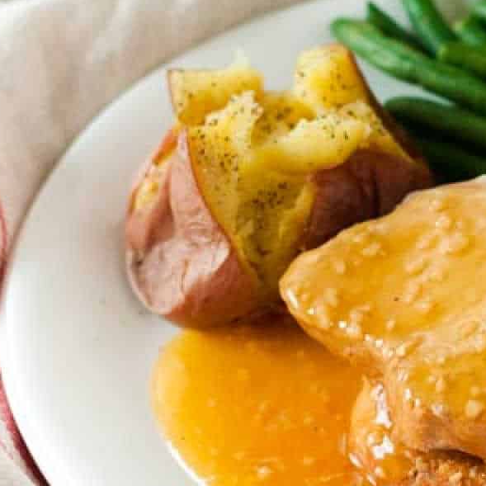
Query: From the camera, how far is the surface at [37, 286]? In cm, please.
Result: 65.9 cm
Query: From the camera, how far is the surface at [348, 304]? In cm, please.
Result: 61.6 cm
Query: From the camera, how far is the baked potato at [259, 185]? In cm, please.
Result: 65.6 cm
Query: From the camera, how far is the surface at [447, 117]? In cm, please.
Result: 69.7 cm
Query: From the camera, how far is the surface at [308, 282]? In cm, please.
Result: 62.1 cm
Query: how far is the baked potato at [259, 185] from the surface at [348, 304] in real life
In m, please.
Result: 0.052 m
